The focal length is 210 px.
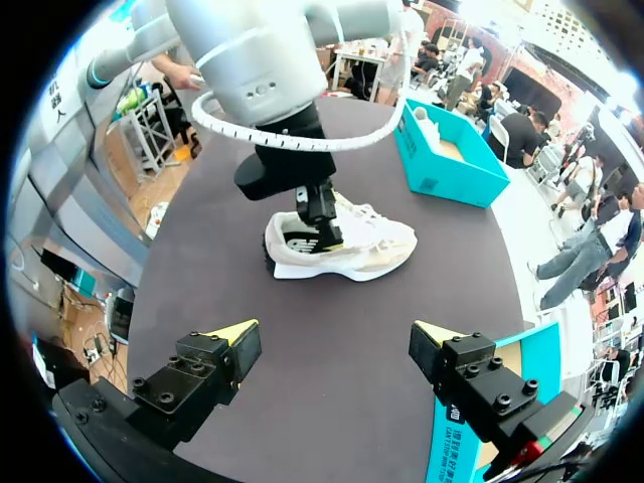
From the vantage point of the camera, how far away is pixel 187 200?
1.426 ft

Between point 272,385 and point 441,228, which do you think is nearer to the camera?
point 272,385

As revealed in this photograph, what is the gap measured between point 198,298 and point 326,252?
26.4cm

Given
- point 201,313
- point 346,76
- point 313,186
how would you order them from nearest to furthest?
point 313,186, point 201,313, point 346,76

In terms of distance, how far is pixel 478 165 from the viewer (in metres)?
0.587

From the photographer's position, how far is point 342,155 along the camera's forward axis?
22.51 inches

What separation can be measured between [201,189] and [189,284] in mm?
257

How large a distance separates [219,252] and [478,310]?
58.5 centimetres

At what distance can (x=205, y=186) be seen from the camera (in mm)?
461

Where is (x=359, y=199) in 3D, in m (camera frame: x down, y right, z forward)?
(-0.114, 0.055, 0.497)

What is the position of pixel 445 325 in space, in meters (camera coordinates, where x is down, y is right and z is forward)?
(0.161, 0.223, 0.375)

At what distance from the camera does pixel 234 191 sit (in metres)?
0.464

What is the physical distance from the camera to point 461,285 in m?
0.423

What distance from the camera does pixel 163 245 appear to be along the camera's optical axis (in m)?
0.370

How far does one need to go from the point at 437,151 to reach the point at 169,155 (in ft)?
7.696

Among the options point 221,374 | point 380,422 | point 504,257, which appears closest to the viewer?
point 221,374

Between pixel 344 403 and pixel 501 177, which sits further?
pixel 501 177

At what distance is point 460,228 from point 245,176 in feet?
1.727

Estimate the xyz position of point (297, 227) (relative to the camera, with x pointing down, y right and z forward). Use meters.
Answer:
(-0.033, -0.067, 0.356)

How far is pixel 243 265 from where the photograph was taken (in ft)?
1.253

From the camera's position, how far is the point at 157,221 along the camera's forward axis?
2.545ft

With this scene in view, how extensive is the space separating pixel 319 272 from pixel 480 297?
38.5 centimetres

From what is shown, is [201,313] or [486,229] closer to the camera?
[201,313]
